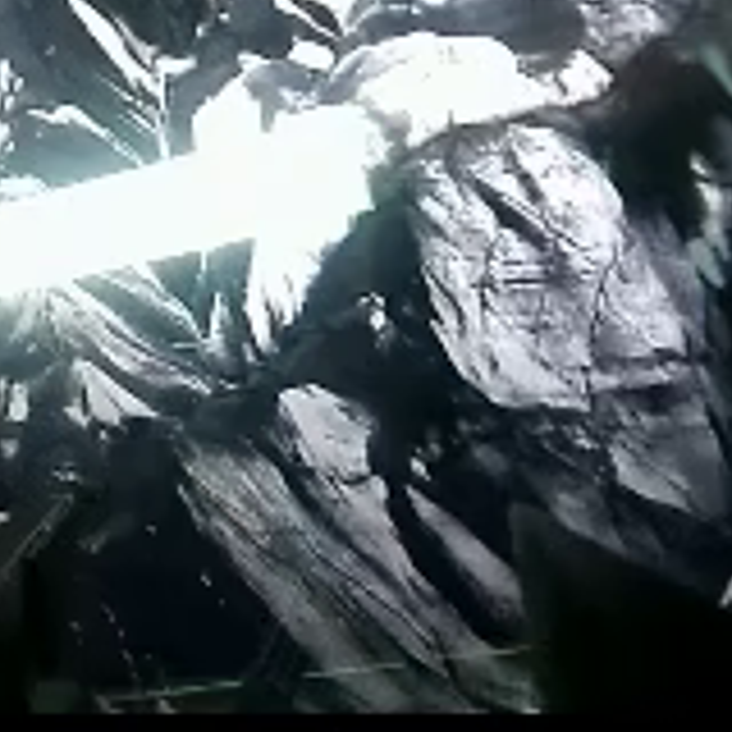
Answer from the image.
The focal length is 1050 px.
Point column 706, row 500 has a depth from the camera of 0.303 meters.
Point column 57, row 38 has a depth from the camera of 0.281 meters.
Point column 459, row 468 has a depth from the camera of 0.313 meters.
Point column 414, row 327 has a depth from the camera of 0.297 meters.
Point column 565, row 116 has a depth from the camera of 0.267 meters.
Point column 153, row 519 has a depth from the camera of 0.341 meters.
